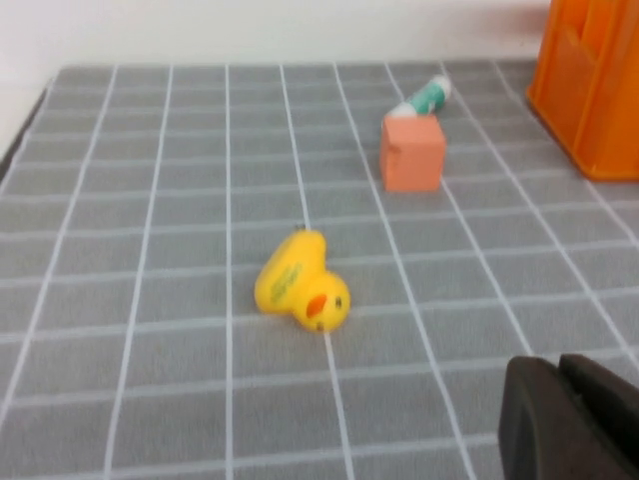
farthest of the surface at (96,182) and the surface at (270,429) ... the surface at (96,182)
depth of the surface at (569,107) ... 44.0 cm
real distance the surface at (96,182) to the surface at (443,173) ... 23.8 cm
